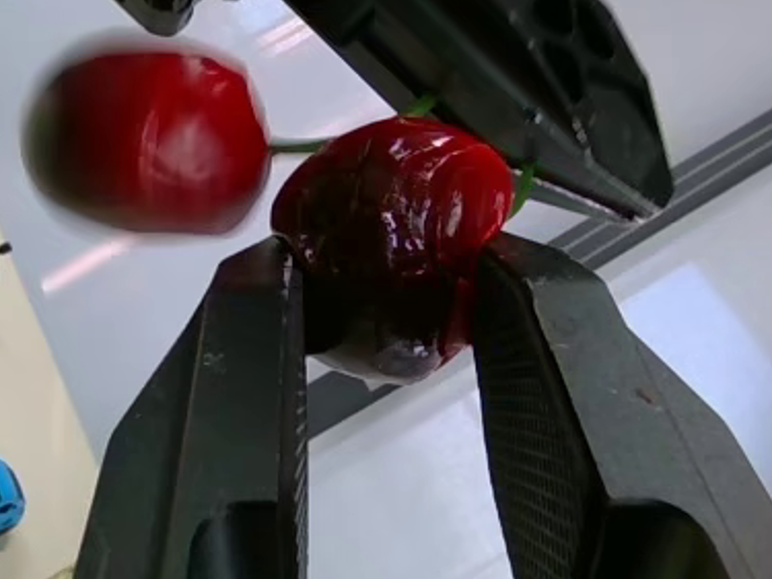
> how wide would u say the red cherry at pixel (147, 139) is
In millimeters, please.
roughly 36 mm
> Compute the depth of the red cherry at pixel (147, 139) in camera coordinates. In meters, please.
Roughly 0.112 m.
